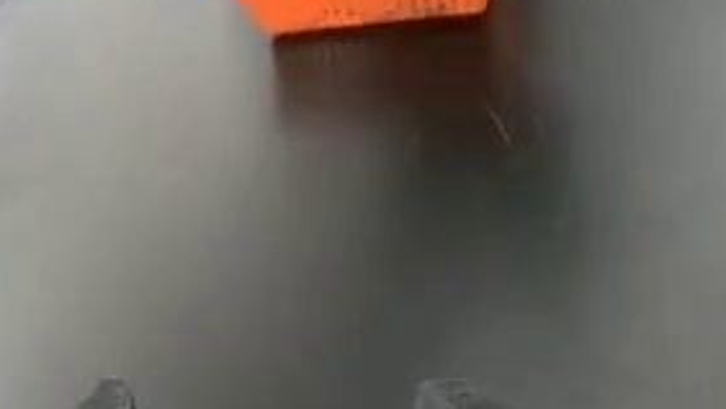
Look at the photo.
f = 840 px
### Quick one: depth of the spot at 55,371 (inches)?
around 14.4 inches

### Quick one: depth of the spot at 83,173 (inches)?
around 18.1 inches

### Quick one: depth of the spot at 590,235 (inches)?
around 13.9 inches

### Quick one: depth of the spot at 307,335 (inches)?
around 13.8 inches

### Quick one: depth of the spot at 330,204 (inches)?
around 15.7 inches

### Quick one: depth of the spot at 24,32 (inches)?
around 22.9 inches

